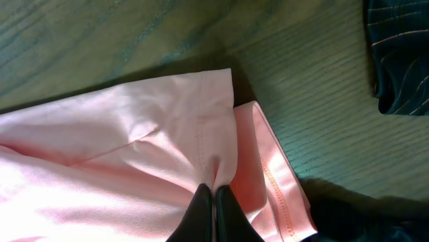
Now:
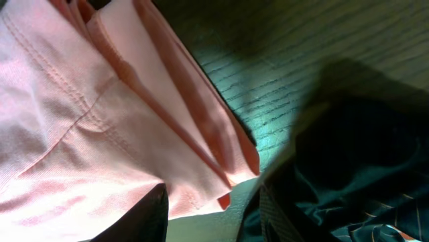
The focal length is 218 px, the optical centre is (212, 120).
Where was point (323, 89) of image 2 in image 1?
[309, 193]
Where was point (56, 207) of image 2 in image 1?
out of view
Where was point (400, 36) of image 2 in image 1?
[347, 167]
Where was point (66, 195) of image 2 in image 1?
out of view
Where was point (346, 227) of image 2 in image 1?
out of view
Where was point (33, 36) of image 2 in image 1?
[149, 164]
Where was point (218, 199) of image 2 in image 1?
out of view
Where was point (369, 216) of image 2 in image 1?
out of view
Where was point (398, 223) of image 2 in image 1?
out of view
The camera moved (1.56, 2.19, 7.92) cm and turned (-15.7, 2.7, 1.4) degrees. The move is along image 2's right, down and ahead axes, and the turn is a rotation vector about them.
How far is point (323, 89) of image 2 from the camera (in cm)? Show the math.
Match in image 1: (309, 193)
Lens distortion: small
With the camera's turn undone = (309, 193) rotated by (15.7, -2.7, -1.4) degrees = (293, 128)
Parallax in y = 128 - 89 = 39 px
Pixels from centre = 128 - 120 = 8 px
Depth = (focal length * move down - pixels from centre * move ahead) / parallax = (218 * 2.19 - 8 * 7.92) / 39 = (477.42 - 63.36) / 39 = 414.06 / 39 = 10.6 cm
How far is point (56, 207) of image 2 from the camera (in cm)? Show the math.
Match in image 1: out of view, so can't triangulate
Estimated depth ~ 13.0 cm
